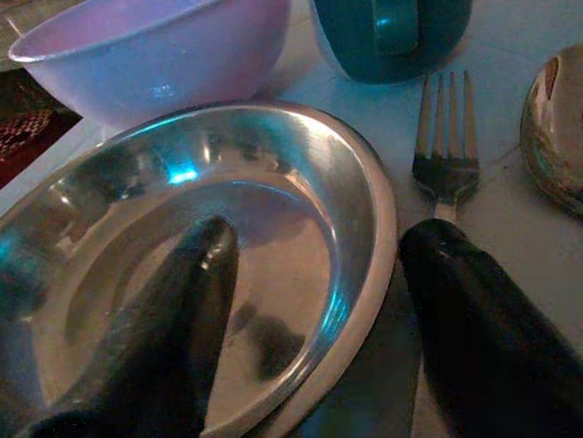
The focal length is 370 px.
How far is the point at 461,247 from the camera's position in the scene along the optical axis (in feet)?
0.26

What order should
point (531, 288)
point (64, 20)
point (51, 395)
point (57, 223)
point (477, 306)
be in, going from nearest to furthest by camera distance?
point (477, 306), point (531, 288), point (51, 395), point (57, 223), point (64, 20)

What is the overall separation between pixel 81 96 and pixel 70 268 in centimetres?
7.5

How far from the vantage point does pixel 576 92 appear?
121mm

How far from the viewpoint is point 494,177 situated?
12.7cm

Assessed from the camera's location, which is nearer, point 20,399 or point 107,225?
point 20,399

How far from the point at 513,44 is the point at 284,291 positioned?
0.17 m

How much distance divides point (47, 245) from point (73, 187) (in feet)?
0.08

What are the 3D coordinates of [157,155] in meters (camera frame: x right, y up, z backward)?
(-0.059, 0.025, -0.163)

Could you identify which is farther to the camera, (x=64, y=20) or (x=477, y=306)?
(x=64, y=20)

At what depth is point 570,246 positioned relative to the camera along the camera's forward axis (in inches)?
4.08

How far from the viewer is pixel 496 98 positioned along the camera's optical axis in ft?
0.52

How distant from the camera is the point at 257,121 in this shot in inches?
5.90

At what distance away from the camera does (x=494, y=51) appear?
0.18m

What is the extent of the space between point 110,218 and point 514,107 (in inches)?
7.02

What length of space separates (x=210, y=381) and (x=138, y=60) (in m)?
0.12

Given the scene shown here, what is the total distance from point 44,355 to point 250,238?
8.5 cm

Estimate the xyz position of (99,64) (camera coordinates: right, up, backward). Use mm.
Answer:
(-75, 58, -146)

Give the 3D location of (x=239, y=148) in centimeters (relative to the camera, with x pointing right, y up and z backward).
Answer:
(-2.2, 2.8, -15.9)

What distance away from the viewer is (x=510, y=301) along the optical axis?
6.2 cm

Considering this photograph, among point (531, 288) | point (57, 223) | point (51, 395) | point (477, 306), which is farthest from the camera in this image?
point (57, 223)

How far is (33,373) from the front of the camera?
0.13 m
